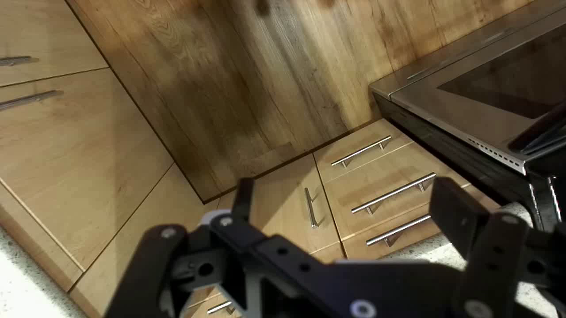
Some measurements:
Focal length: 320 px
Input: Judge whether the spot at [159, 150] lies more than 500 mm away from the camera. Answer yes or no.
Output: yes
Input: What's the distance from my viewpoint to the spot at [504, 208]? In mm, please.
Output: 542 mm
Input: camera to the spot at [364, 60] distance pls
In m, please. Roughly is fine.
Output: 1.20 m
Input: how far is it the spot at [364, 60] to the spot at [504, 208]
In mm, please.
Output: 797 mm
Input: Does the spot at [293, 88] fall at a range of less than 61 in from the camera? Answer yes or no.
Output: yes
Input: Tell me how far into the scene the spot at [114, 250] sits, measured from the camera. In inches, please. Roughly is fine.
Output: 31 in
